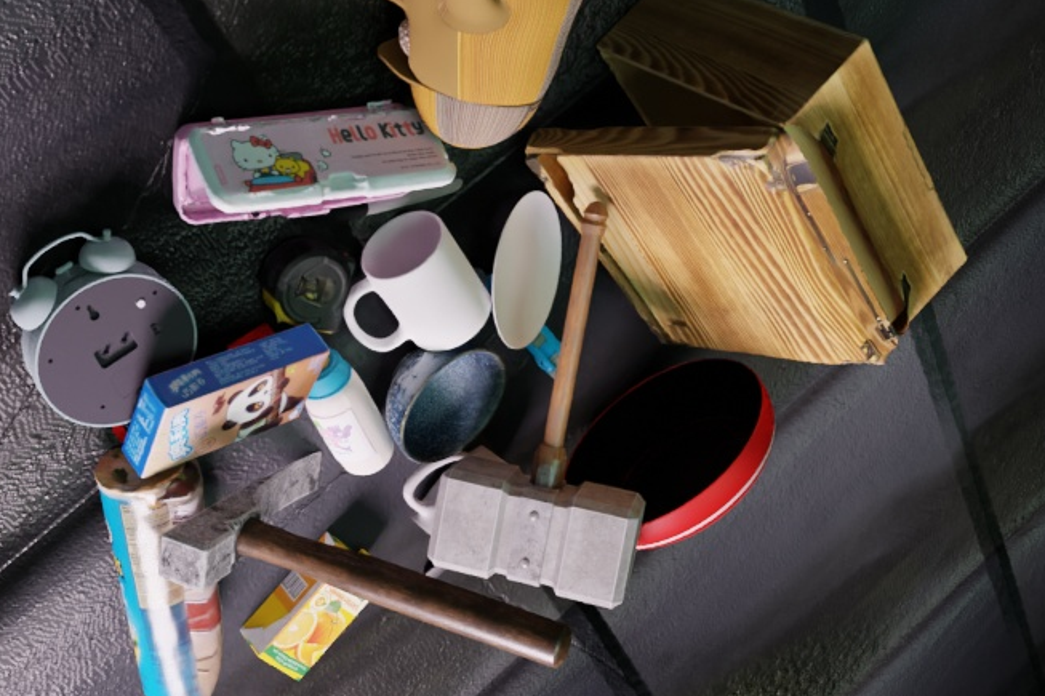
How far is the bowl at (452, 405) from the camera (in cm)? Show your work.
Edge pixels: (387, 397), (502, 397)
Real size ≈ 9.8 cm
Apparent size = 502 − 387 = 115 px
Focal length ≈ 1470 px
Depth = focal length × real size ÷ apparent size = 1470 × 9.8 ÷ 115 = 125.3 cm
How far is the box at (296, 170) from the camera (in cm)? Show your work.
Edge pixels: (172, 176), (446, 149)
Real size ≈ 20.3 cm
Apparent size = √((446 − 172)² + (176 − 149)²) = 275 px
Depth = focal length × real size ÷ apparent size = 1470 × 20.3 ÷ 275 = 108.5 cm
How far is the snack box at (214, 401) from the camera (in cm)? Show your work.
Edge pixels: (125, 438), (331, 353)
Real size ≈ 17.0 cm
Apparent size = √((331 − 125)² + (438 − 353)²) = 223 px
Depth = focal length × real size ÷ apparent size = 1470 × 17.0 ÷ 223 = 112.1 cm
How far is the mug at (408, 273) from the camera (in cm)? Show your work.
Edge pixels: (344, 306), (491, 306)
Real size ≈ 11.9 cm
Apparent size = 491 − 344 = 147 px
Depth = focal length × real size ÷ apparent size = 1470 × 11.9 ÷ 147 = 119.0 cm
